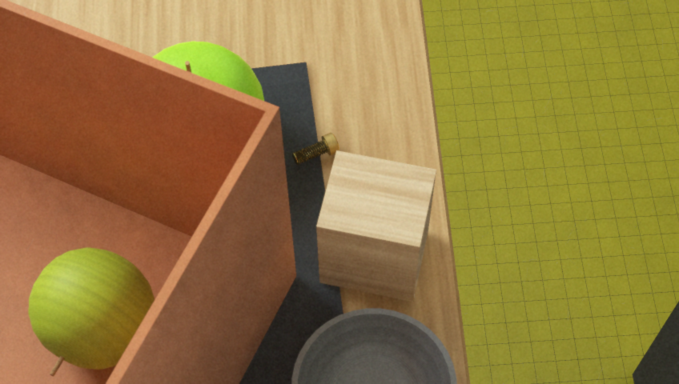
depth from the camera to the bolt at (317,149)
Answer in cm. 65.6cm
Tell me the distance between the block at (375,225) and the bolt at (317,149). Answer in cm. 10.3cm
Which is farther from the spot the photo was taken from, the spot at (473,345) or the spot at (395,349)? the spot at (473,345)
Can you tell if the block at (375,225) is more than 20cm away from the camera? yes
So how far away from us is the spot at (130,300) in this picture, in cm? 56.3cm
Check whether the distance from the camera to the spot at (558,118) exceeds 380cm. no
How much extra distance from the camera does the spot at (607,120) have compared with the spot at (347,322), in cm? 111.8cm
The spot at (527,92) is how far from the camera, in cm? 173.2cm
